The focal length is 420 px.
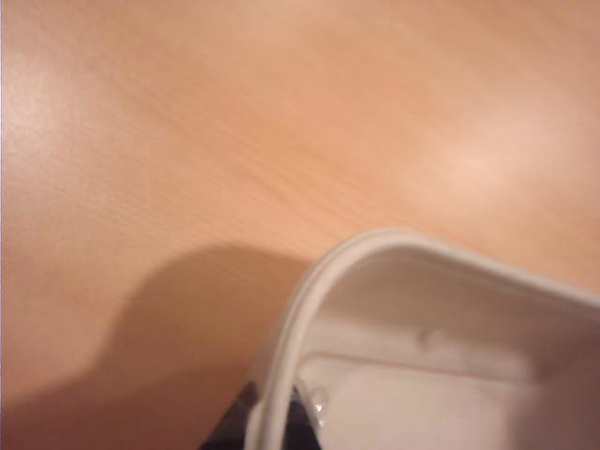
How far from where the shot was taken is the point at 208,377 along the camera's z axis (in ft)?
0.531

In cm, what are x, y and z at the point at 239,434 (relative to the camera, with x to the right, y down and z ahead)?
(-1.3, 3.8, 7.8)

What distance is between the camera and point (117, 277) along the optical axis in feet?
0.524

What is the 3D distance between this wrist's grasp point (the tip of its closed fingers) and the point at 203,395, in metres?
0.076

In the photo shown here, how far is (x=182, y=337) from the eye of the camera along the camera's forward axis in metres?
0.162

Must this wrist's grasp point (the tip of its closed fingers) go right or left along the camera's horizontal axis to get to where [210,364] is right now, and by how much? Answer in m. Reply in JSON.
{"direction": "left", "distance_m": 0.028}

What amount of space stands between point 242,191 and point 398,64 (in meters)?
0.119

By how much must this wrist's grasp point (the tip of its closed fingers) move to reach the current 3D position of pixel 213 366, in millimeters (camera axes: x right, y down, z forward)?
(-27, 16, 69)

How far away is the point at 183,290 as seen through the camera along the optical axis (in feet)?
0.547

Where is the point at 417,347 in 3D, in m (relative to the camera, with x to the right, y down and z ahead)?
(0.050, 0.055, 0.195)

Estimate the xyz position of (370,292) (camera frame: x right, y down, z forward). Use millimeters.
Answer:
(27, 29, 186)

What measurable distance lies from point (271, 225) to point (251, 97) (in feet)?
0.203

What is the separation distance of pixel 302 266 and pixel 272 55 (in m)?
0.104

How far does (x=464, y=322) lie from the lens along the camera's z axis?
8.02 inches

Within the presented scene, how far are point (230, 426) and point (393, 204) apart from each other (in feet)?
0.490

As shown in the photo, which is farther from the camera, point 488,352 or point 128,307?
point 488,352

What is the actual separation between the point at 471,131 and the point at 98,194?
0.630 ft

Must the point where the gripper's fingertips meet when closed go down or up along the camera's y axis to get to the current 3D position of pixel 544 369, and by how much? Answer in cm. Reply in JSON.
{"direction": "down", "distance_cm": 3.5}

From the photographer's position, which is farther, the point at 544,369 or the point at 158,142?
the point at 544,369

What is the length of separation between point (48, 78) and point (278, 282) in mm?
123

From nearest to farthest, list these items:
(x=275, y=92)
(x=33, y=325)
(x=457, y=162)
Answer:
(x=33, y=325), (x=275, y=92), (x=457, y=162)

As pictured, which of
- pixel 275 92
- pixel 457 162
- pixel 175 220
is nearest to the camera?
pixel 175 220

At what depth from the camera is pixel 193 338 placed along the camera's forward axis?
16.4cm

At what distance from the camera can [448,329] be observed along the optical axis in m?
0.201

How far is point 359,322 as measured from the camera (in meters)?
0.184

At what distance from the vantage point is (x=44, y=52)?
0.171 meters
